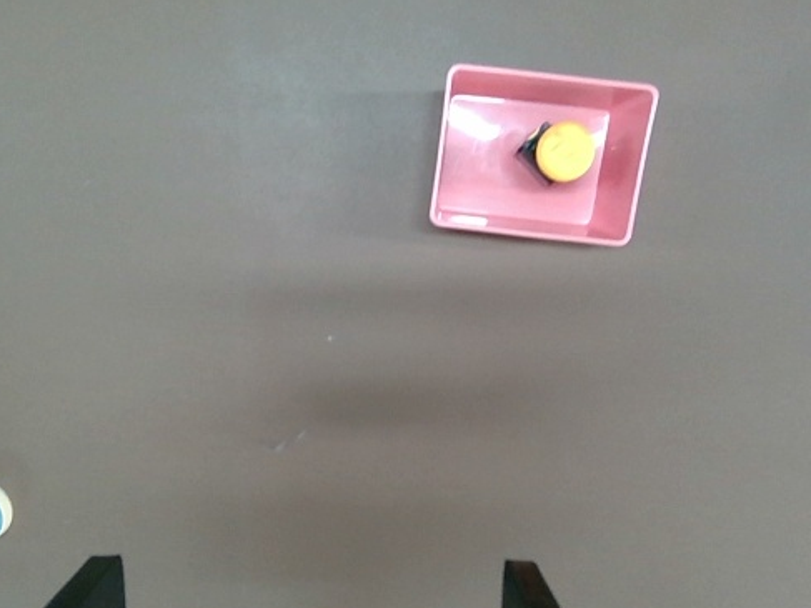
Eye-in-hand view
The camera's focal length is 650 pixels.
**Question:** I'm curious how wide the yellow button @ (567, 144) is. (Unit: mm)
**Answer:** 40mm

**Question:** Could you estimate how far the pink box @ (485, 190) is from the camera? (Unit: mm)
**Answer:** 518mm

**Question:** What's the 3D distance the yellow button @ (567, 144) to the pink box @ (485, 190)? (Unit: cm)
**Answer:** 9.6cm

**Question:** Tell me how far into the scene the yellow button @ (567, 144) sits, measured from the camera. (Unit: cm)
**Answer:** 43.1cm

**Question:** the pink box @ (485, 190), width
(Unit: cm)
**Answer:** 15.1cm

